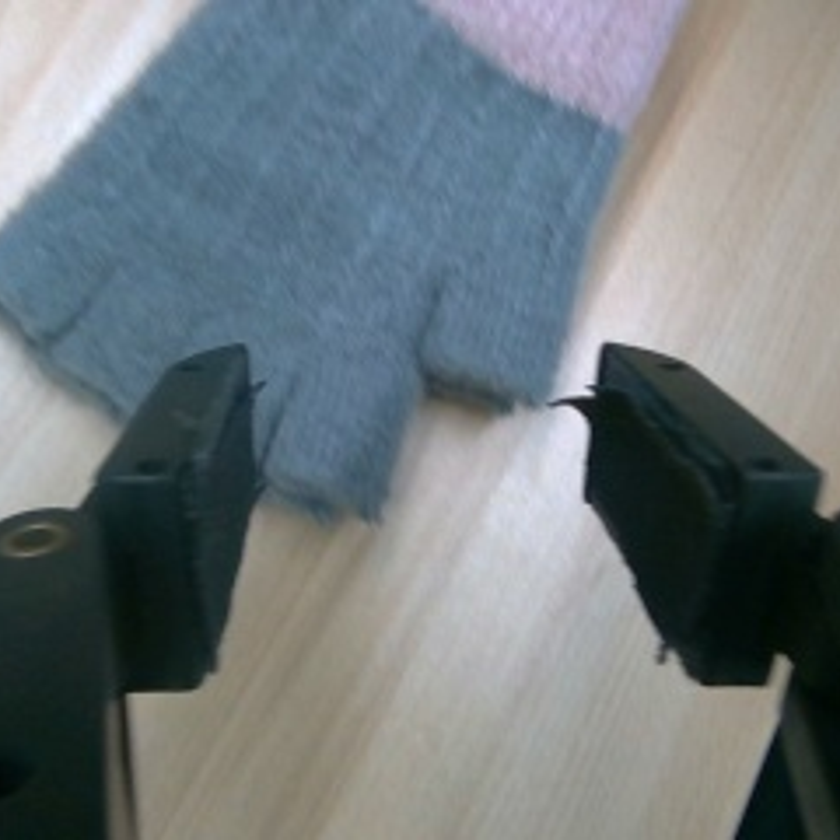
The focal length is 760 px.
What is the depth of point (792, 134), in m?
0.20
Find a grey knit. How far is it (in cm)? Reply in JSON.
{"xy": [320, 201], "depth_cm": 16.5}
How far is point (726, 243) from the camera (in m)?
0.19
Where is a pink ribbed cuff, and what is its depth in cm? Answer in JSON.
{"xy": [582, 47], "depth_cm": 17.8}
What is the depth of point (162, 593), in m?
0.08
